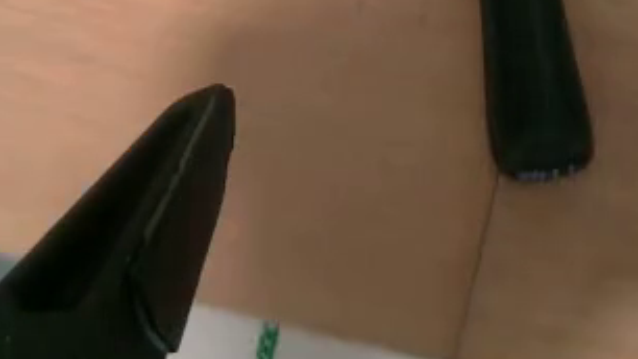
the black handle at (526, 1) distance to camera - 6.1 inches
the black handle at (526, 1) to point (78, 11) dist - 4.5 inches
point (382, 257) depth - 6.8 inches
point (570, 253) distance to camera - 6.4 inches
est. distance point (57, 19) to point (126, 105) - 1.1 inches
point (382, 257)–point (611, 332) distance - 2.4 inches
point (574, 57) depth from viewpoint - 6.2 inches
